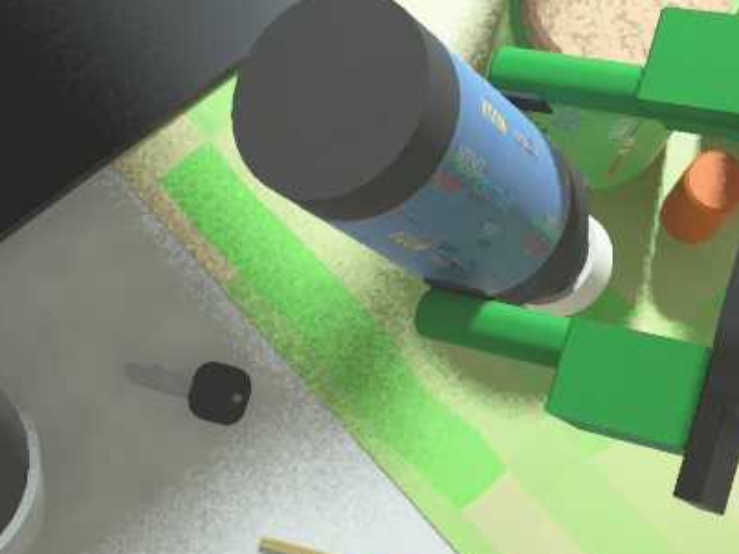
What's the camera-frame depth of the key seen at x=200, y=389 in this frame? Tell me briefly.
Roughly 588 mm from the viewpoint.

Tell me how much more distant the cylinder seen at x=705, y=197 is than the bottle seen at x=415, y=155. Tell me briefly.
Around 238 mm, I think.

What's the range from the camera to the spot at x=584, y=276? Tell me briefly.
It's about 441 mm away.

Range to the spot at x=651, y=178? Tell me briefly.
I'd estimate 620 mm.

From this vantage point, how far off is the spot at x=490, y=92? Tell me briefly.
The depth is 370 mm.

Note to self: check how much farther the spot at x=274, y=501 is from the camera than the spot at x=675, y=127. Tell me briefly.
Estimated 194 mm.

